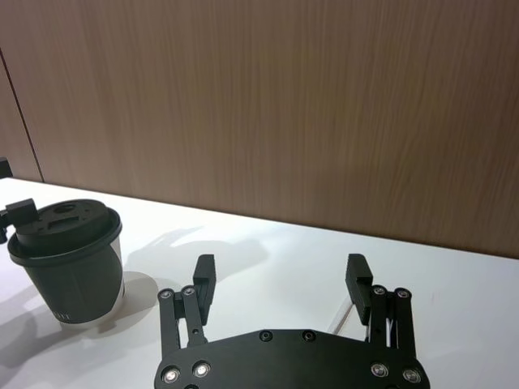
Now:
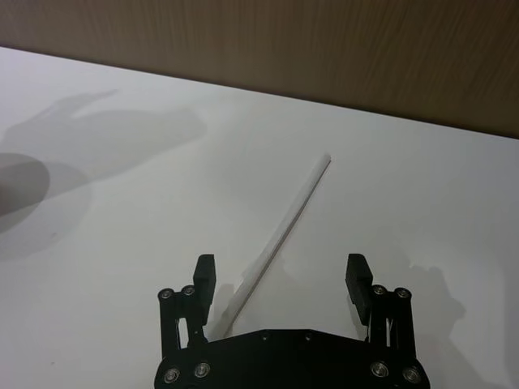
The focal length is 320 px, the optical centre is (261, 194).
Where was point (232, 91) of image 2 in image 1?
[286, 226]
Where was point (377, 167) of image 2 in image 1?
[405, 285]
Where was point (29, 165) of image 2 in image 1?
[144, 280]
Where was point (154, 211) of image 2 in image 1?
[232, 315]
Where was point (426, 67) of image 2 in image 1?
[436, 206]
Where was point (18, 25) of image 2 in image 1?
[139, 183]
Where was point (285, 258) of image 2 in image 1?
hidden
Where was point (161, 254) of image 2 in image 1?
hidden
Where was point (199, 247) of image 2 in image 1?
hidden
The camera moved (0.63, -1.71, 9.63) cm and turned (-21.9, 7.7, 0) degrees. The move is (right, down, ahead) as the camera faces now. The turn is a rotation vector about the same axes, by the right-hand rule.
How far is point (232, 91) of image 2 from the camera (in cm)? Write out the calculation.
In image 1: (286, 226)
Lens distortion: small
With the camera's turn undone = (286, 226) rotated by (21.9, -7.7, 0) degrees = (243, 101)
Disparity in x = 243 − 232 = 11 px
Pixels from centre = 243 − 261 = -18 px
Depth = (focal length × move right − pixels from centre × move ahead) ÷ disparity = (320 × 0.63 − (-18) × 9.63) ÷ 11 = (201.6 − (-173.34)) ÷ 11 = 374.94 ÷ 11 = 34.1 cm
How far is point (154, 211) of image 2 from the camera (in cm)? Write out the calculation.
In image 1: (232, 315)
Lens distortion: small
With the camera's turn undone = (232, 315) rotated by (21.9, -7.7, 0) degrees = (191, 188)
Disparity in x = 191 − 154 = 37 px
Pixels from centre = 191 − 261 = -70 px
Depth = (focal length × move right − pixels from centre × move ahead) ÷ disparity = (320 × 0.63 − (-70) × 9.63) ÷ 37 = (201.6 − (-674.1)) ÷ 37 = 875.7 ÷ 37 = 23.7 cm
